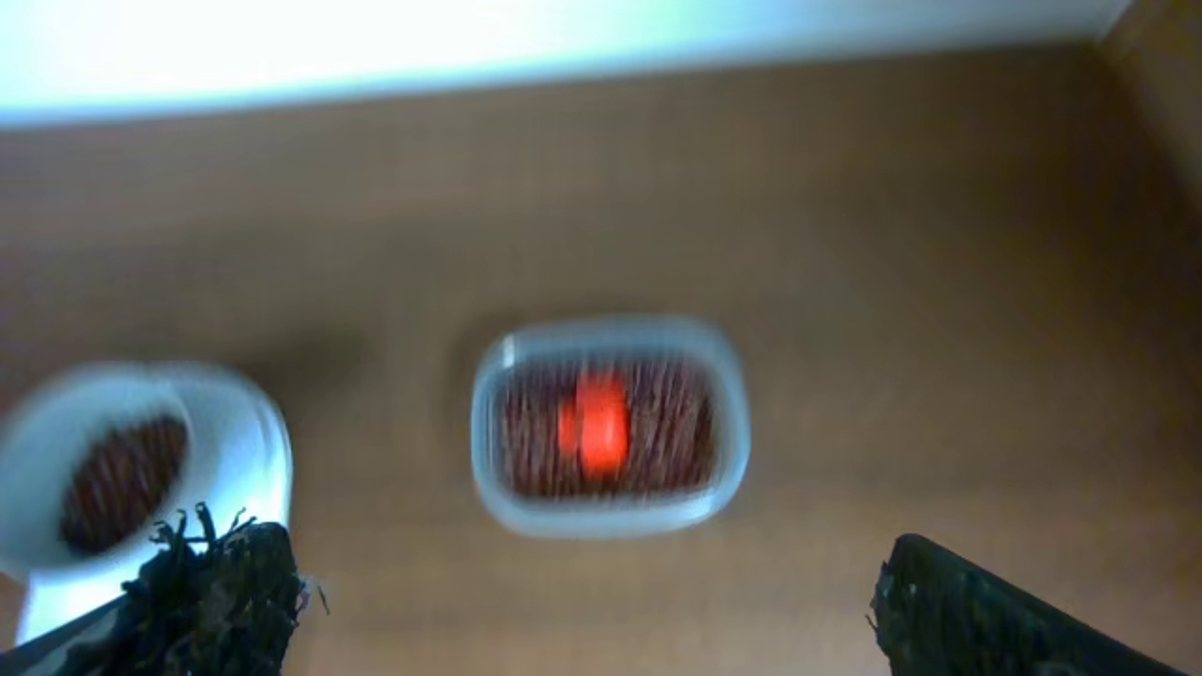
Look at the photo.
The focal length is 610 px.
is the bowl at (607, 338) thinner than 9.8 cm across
No.
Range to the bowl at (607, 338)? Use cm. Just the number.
39.3
